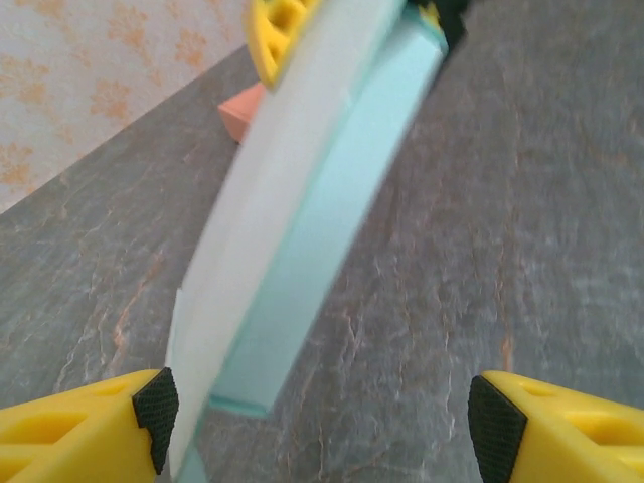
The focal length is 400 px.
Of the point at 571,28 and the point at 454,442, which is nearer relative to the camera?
the point at 454,442

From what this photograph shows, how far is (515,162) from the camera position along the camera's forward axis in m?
0.323

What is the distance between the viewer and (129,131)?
0.513 metres

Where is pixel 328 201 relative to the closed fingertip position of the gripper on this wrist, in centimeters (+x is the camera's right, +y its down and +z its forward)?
(0.3, -4.8, 3.8)

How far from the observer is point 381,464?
0.646 feet

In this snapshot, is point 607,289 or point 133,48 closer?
point 607,289

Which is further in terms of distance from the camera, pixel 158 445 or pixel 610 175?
pixel 610 175

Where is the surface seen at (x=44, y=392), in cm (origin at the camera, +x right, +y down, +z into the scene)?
(-18.5, 10.2, 26.7)

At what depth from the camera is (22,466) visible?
5.7 cm

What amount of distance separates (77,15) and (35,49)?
0.063 meters

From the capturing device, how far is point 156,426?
8.5cm

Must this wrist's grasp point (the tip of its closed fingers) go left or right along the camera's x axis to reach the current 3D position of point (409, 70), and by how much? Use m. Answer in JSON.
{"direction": "right", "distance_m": 0.029}

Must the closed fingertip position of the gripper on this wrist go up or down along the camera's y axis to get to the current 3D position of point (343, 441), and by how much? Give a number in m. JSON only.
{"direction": "down", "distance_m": 0.070}

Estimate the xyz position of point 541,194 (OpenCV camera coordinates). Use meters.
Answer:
(0.168, -0.036, 0.293)

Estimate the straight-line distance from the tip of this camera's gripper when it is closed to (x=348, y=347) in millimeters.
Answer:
154

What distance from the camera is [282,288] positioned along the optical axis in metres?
0.134

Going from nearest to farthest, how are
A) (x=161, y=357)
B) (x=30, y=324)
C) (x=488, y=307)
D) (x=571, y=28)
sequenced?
(x=488, y=307) → (x=161, y=357) → (x=30, y=324) → (x=571, y=28)

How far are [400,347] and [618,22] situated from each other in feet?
1.532

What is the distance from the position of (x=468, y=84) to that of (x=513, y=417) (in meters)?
0.419

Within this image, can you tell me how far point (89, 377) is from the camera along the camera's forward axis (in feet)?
0.879

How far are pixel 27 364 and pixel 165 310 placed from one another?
10.6 centimetres

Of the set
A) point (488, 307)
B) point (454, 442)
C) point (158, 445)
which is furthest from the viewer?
point (488, 307)

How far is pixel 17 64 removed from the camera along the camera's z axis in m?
0.420

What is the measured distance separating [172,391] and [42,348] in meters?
0.268

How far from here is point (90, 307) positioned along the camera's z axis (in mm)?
313

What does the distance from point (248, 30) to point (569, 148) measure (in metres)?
0.278

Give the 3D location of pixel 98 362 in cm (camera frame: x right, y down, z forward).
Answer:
(-15.3, 8.4, 27.5)
